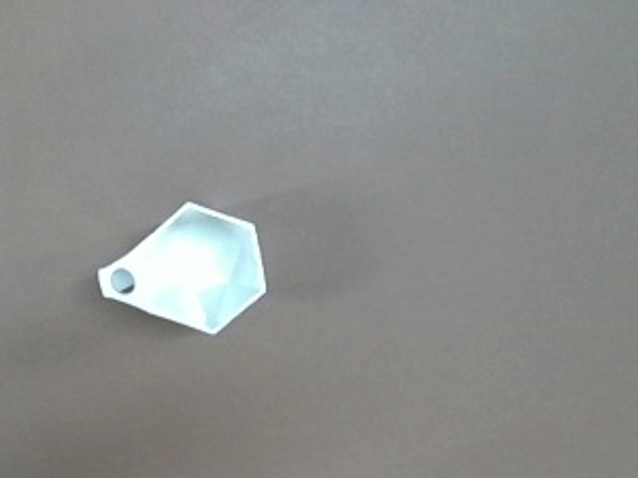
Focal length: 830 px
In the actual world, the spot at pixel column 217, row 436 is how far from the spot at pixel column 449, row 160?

0.274 meters

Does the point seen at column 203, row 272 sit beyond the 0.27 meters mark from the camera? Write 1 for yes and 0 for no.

1

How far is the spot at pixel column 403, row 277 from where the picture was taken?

0.635 meters

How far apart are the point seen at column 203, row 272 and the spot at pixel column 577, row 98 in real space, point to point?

0.302 meters

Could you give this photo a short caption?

White angular object with a hole

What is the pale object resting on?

A plain grey-brown surface

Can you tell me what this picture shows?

A single white, angular piece with a six-sided outline at one end and a round hole in its narrow end lies on a plain grey-brown surface.

